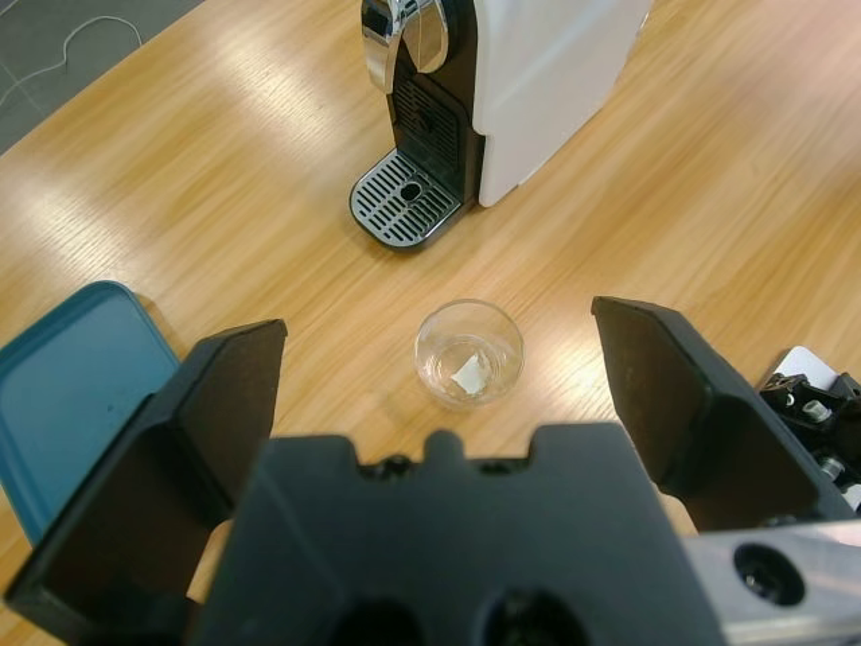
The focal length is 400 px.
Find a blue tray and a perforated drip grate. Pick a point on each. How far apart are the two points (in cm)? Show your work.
Blue tray: pixel (82, 369), depth ≈ 34.4 cm
Perforated drip grate: pixel (398, 202), depth ≈ 35.0 cm
Gap in the image plane ≈ 31.1 cm
Depth gap = 35.0 - 34.4 = 0.6 cm
Straight-line distance = sqrt(gap in the image plane^2 + depth gap^2) = sqrt(31.1^2 + 0.6^2) = 31.1 cm
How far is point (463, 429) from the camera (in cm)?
32.8
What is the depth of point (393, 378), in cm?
33.9
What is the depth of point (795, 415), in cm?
29.6
